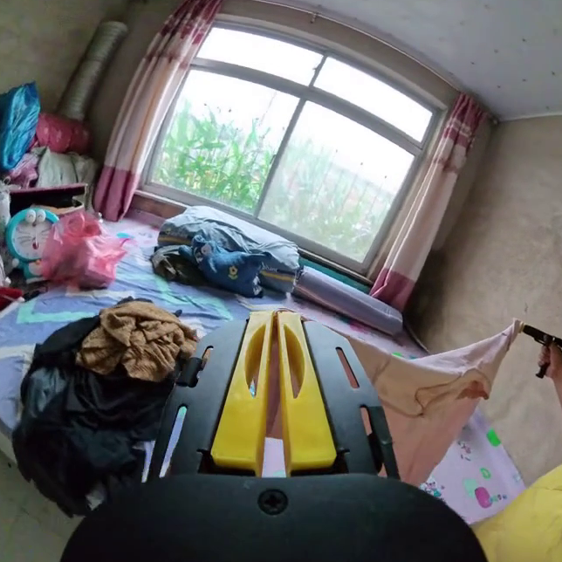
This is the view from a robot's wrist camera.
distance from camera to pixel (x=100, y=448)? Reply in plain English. In camera coordinates, pixel (x=100, y=448) has a depth of 0.41 metres.
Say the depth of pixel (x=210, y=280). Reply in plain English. The distance from the camera to pixel (x=210, y=280) is 1.48 metres.
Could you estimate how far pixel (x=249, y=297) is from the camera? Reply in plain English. From the look of it, pixel (x=249, y=297) is 1.61 metres from the camera.
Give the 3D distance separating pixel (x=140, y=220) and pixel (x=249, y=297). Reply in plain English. Pixel (x=249, y=297) lies at a distance from pixel (x=140, y=220) of about 1.56 metres.
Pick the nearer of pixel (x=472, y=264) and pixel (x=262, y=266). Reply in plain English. In the comparison between pixel (x=472, y=264) and pixel (x=262, y=266), the closer to the camera is pixel (x=262, y=266).
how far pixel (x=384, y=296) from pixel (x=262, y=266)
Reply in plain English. A string stretched from pixel (x=384, y=296) to pixel (x=262, y=266) would measure 1.38 metres.
